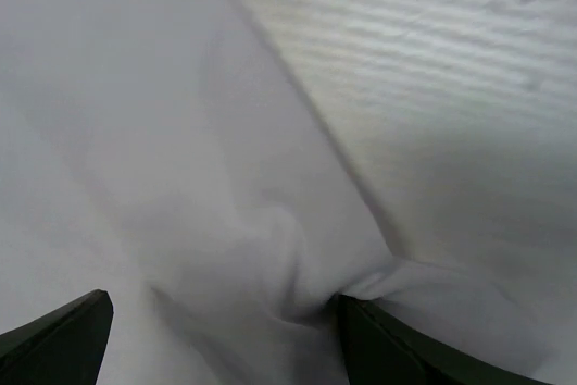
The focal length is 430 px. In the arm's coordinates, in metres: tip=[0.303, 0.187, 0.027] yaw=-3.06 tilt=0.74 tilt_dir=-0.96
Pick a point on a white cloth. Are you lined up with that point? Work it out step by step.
White cloth: at (108, 138)
Where the gripper would land if lowered vertically: (240, 290)
Error right in the image: about -0.061 m
Error up in the image: about 0.055 m
Image right, in the arm's axes = (cos(yaw), sin(yaw)) = (cos(-3.06), sin(-3.06)) = (-0.997, -0.082)
Image up, in the arm's axes = (-sin(yaw), cos(yaw)) = (0.082, -0.997)
Move = error right * image right + error up * image up = -0.061 * (-0.997, -0.082) + 0.055 * (0.082, -0.997) = (0.065, -0.050) m
Target = tip + move = (0.303, 0.187) + (0.065, -0.050) = (0.368, 0.137) m
Length of the move = sqrt(0.065^2 + (-0.050)^2) = 0.082 m
Lined up (within 0.02 m)? 0.082 >= 0.02, so no
